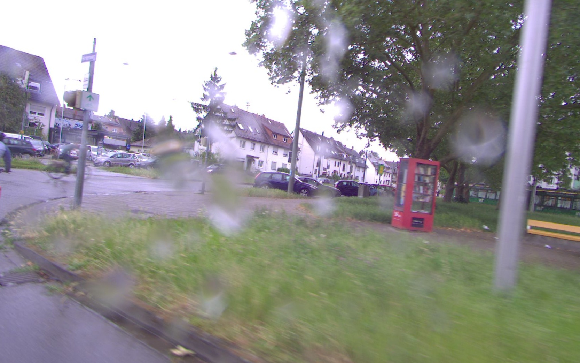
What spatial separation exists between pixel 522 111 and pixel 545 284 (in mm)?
2141

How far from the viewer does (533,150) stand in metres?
3.88

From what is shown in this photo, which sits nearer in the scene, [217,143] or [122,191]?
[122,191]

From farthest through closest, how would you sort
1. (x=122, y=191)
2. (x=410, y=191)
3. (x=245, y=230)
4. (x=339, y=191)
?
(x=339, y=191), (x=122, y=191), (x=410, y=191), (x=245, y=230)

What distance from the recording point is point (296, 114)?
21.1 m

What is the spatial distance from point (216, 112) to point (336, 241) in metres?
48.6

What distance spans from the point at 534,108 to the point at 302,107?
1788 centimetres

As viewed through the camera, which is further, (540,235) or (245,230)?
(540,235)

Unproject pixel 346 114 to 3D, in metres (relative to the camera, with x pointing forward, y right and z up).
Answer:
(22.91, 3.77, 4.28)

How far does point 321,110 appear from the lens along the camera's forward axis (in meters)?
16.5

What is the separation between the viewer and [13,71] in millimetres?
43446

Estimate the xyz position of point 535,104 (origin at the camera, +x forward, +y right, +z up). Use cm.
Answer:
(387, 283, 85)

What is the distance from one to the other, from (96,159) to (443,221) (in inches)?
1240

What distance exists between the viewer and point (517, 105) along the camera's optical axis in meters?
3.97

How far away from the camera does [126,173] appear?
2476 cm

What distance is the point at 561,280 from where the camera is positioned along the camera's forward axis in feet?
14.9

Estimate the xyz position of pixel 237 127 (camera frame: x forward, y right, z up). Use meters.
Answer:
(52.09, -7.97, 7.85)

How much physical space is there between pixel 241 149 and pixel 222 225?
5317 cm

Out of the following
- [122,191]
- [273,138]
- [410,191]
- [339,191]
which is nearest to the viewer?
[410,191]

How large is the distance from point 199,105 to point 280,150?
74.0 ft

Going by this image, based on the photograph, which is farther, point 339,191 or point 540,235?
point 339,191

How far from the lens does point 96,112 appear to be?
27.8ft

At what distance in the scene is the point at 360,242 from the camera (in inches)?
252
